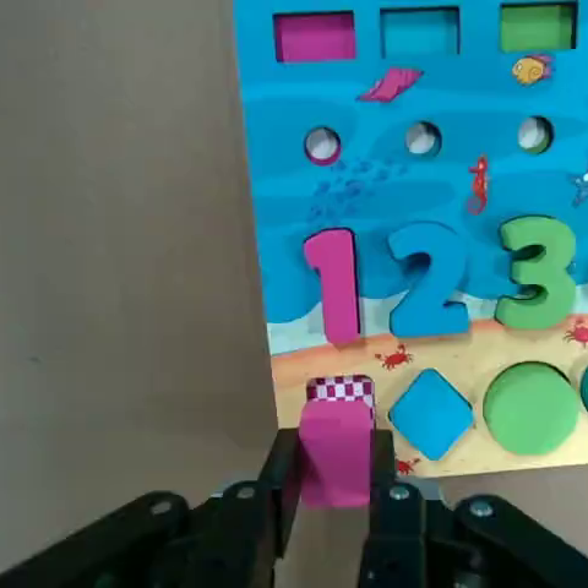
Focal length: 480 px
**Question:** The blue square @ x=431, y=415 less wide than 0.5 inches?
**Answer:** No.

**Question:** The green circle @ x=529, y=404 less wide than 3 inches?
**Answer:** Yes.

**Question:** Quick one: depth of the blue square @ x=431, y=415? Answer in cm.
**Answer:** It's roughly 17.5 centimeters from the lens.

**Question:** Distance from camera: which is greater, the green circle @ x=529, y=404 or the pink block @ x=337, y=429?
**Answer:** The green circle lies farther out.

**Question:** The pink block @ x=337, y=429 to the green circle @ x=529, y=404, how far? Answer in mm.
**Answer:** I'd say 76 millimeters.

